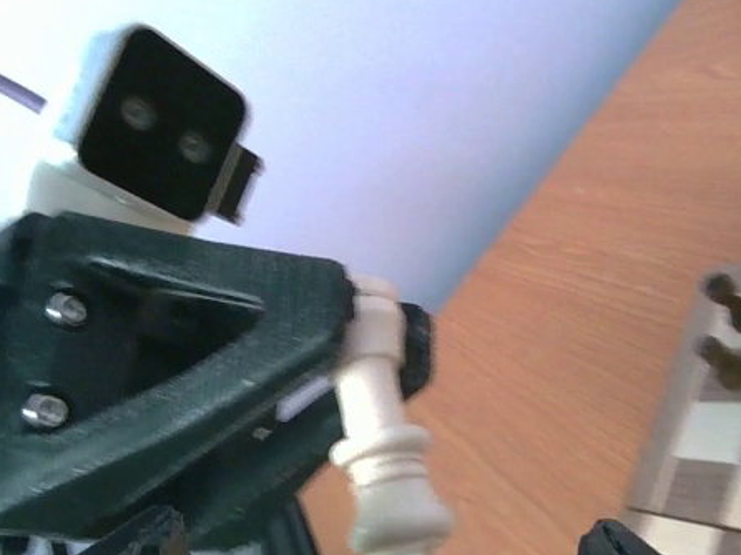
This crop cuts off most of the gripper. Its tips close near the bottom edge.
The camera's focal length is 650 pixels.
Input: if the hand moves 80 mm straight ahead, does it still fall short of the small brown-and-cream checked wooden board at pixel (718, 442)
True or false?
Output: true
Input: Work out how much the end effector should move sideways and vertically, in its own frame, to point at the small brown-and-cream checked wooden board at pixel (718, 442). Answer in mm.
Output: right by 148, down by 110
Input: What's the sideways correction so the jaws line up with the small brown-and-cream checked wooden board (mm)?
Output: right by 148
